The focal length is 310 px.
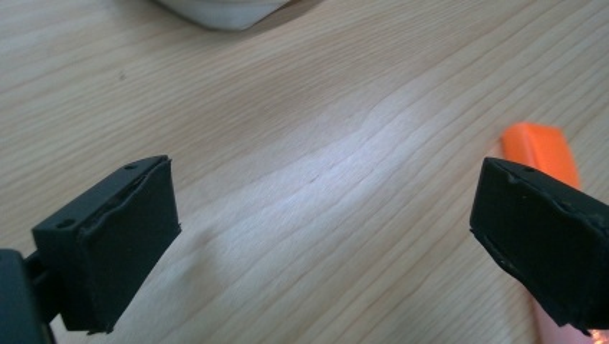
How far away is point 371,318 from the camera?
0.373 ft

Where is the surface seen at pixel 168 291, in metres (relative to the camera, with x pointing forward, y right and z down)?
(0.111, -0.049, 0.043)

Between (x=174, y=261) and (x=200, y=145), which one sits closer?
(x=174, y=261)

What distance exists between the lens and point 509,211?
0.256 ft

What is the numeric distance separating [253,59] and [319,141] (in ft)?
0.19

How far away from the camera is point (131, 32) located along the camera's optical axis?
160 millimetres

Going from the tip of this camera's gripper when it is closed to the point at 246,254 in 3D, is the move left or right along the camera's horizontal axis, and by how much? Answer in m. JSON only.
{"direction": "left", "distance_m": 0.032}

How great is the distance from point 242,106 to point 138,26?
0.247ft

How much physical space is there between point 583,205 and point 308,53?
0.14m

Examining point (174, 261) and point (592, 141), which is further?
point (592, 141)

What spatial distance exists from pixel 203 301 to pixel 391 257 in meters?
0.07

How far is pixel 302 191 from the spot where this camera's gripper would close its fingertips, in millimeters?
24

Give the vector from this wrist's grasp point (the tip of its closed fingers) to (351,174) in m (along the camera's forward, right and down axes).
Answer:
(0.026, 0.011, -0.001)

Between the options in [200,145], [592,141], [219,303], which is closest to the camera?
[219,303]

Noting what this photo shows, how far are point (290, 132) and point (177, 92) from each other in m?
0.06

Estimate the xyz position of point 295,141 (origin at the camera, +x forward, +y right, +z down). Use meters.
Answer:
(0.142, -0.004, -0.014)

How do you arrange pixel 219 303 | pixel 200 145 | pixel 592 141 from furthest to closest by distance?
pixel 592 141, pixel 200 145, pixel 219 303

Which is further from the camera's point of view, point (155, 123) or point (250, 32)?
point (250, 32)

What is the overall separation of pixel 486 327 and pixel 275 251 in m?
0.08

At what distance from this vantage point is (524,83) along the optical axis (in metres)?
0.17

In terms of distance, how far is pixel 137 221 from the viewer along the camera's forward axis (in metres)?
0.07

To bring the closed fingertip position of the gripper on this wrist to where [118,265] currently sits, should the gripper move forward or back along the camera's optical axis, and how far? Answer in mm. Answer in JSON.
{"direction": "back", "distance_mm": 45}

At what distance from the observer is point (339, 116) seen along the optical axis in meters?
0.15

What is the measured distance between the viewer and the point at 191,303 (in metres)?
0.11

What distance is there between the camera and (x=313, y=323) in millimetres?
111

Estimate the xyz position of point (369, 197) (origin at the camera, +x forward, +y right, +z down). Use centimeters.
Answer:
(13.3, 2.8, 1.1)

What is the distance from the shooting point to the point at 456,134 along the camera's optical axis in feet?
0.50
